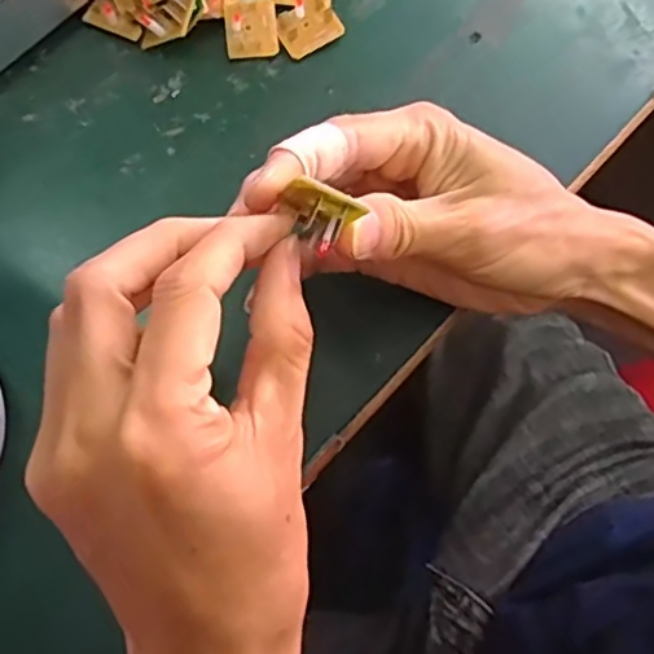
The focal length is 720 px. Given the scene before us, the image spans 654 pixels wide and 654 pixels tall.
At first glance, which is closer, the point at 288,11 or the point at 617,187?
the point at 288,11

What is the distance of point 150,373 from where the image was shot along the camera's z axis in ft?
0.589

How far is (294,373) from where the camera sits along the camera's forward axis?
214 millimetres

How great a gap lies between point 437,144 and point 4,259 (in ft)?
0.624

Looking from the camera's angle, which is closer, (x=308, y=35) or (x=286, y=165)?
(x=286, y=165)

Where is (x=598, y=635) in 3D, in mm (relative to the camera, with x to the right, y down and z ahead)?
(144, 162, 401)

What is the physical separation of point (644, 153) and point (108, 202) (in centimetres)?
72.1

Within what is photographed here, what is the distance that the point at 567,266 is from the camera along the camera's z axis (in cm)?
26.4

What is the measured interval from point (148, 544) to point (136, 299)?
2.52 inches

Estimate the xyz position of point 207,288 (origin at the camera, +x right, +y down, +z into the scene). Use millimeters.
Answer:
(-32, -11, 191)

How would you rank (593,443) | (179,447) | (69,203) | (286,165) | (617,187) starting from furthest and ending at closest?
1. (617,187)
2. (593,443)
3. (69,203)
4. (286,165)
5. (179,447)

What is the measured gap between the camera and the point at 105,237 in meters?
0.312

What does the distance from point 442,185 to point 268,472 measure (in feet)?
0.392

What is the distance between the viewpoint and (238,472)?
0.189 meters

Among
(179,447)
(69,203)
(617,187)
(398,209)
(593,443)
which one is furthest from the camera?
(617,187)

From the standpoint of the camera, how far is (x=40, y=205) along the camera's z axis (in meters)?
0.314

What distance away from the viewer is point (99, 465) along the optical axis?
0.589 ft

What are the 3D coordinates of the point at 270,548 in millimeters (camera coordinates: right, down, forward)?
(-16, 59, 200)

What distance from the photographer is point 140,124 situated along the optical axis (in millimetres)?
325

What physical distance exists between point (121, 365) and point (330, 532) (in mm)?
847

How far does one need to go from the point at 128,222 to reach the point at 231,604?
0.180 metres

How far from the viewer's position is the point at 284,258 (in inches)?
8.40
